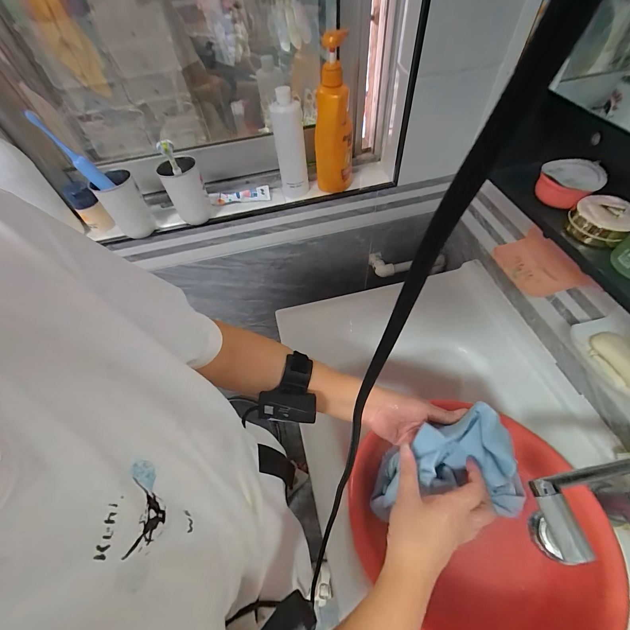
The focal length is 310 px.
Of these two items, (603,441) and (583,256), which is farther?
(603,441)

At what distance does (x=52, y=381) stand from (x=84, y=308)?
0.172 ft

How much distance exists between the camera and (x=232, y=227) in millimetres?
703

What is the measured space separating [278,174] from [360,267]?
0.348 metres

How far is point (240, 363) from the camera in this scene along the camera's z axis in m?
0.385

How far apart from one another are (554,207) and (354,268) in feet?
1.736

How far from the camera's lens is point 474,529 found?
316 millimetres

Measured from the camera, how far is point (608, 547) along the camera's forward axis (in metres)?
0.430

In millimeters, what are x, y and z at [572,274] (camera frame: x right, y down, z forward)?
(440, -70, 523)

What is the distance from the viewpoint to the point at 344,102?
1.885 feet

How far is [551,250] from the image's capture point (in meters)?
0.557

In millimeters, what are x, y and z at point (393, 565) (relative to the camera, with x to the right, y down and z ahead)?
(73, 232, 283)

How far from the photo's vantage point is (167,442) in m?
0.251

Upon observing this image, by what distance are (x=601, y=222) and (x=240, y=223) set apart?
0.625 meters

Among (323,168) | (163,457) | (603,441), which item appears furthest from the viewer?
(323,168)

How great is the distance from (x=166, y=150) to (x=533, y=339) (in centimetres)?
76.9

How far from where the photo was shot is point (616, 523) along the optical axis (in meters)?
0.459

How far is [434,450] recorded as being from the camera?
361mm

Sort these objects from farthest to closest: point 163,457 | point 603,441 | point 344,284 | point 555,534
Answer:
point 344,284
point 603,441
point 555,534
point 163,457

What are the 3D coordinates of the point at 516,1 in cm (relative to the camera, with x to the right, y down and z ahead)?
(32.3, -50.3, 49.2)

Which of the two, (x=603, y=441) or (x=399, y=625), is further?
(x=603, y=441)

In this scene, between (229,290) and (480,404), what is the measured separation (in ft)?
2.244

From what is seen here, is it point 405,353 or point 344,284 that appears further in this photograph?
point 344,284
